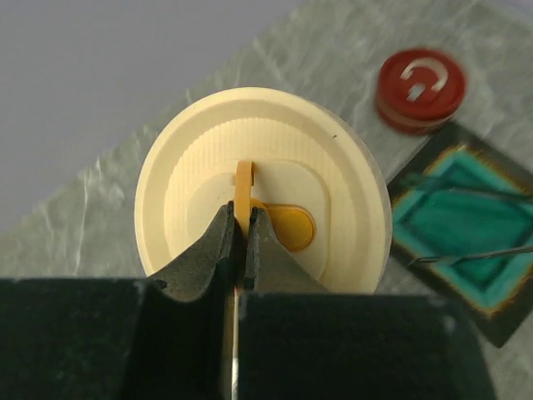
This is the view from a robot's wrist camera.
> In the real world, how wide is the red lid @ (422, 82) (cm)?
about 11.4 cm
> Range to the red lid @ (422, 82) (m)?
about 0.510 m
